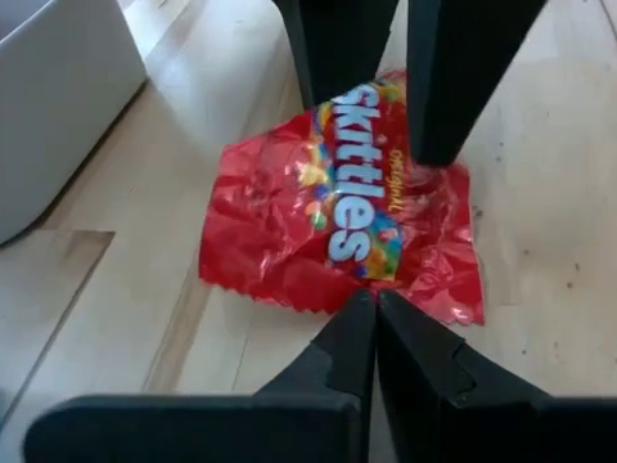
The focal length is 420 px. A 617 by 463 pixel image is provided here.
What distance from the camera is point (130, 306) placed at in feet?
0.393

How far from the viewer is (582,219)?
105 millimetres

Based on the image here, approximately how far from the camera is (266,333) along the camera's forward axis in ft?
0.346

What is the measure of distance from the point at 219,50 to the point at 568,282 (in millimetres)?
176

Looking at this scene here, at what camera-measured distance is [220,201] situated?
0.109 m

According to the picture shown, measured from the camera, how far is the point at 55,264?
0.136 m

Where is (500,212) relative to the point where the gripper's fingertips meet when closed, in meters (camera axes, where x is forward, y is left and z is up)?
(0.004, -0.036, 0.025)

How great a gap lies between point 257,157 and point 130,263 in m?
0.052

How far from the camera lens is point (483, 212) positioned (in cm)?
11.3

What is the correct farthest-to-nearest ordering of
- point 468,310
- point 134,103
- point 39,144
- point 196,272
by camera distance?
point 134,103 → point 39,144 → point 196,272 → point 468,310

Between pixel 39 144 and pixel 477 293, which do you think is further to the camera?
pixel 39 144

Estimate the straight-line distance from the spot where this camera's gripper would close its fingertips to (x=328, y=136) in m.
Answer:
0.047

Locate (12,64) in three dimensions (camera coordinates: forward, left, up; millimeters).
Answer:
(139, 94, 53)

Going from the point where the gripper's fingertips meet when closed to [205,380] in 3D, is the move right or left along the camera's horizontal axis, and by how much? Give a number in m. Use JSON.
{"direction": "left", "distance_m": 0.043}

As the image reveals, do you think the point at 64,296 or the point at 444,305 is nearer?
the point at 444,305

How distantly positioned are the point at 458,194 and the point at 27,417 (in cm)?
12.3

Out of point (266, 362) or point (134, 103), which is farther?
point (134, 103)

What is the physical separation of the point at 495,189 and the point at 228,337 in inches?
3.33

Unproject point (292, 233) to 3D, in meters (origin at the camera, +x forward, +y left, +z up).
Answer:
(0.103, 0.004, -0.001)

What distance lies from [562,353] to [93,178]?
0.523 ft

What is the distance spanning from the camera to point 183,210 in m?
0.138

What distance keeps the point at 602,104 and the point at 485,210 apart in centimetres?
6.0

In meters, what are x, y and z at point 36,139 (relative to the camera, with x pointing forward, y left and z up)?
(0.150, 0.094, 0.032)

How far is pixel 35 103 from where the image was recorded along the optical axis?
0.487 feet

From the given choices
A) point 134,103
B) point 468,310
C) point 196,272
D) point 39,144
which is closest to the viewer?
point 468,310

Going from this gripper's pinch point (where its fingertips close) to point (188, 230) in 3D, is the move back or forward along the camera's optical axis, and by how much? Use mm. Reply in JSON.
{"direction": "forward", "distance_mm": 24}

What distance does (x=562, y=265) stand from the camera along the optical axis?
0.099 metres
